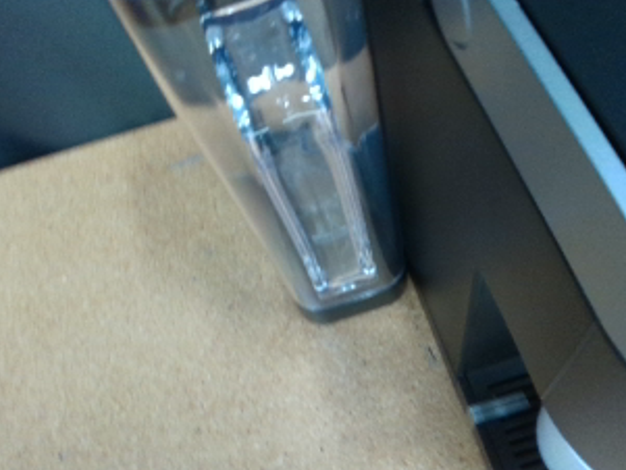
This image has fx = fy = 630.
[request] Which has the lower depth value, the spot at pixel column 200, row 394 or the spot at pixel column 298, row 15?
[reply] The spot at pixel column 298, row 15
[request] Which would the camera see as farther away: the spot at pixel column 38, row 80 or the spot at pixel column 541, row 246?
[reply] The spot at pixel column 38, row 80
[request] The spot at pixel column 371, row 152 is how far from the camera in cm?
[reply] About 28.3 cm
